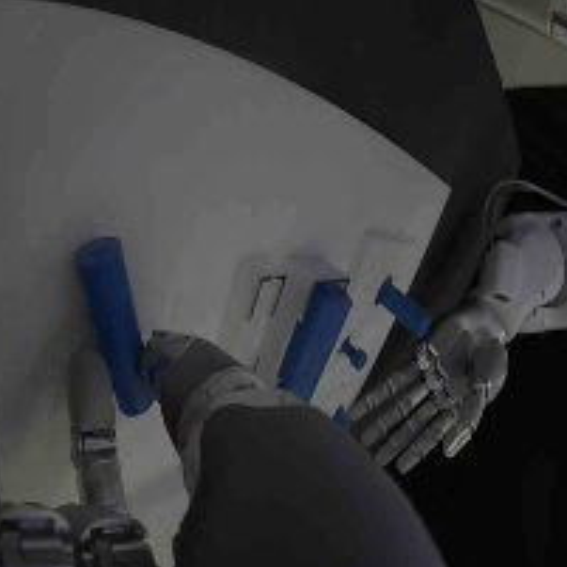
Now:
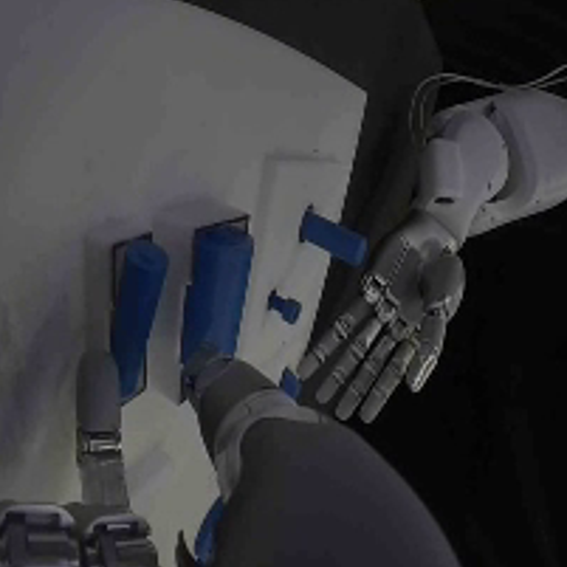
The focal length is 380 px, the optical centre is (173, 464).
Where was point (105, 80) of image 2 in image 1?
[276, 153]
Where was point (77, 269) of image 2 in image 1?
[225, 285]
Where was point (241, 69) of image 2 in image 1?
[361, 160]
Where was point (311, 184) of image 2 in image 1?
[394, 260]
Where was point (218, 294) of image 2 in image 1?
[319, 336]
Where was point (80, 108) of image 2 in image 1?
[257, 169]
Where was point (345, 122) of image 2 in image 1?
[428, 212]
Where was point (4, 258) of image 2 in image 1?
[185, 261]
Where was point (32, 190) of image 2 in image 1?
[215, 219]
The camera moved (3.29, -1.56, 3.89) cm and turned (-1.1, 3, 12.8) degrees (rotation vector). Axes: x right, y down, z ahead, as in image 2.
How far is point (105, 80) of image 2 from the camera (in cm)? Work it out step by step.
Same point in image 1: (276, 153)
Lens distortion: too large to triangulate
Depth by eye ~ 9.5 cm
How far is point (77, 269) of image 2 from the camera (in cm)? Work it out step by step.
Same point in image 1: (225, 285)
Lens distortion: too large to triangulate
Depth by eye ~ 12.2 cm
